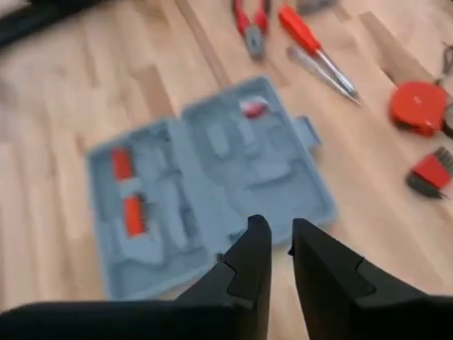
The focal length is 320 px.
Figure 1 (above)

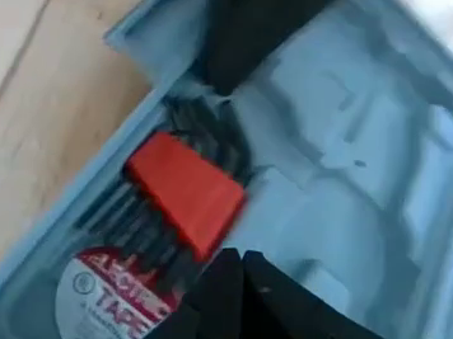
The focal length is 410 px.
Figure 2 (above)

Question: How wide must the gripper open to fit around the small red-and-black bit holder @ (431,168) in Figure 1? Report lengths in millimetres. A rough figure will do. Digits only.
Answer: 35

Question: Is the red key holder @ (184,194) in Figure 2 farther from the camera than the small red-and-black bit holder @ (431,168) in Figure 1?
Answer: no

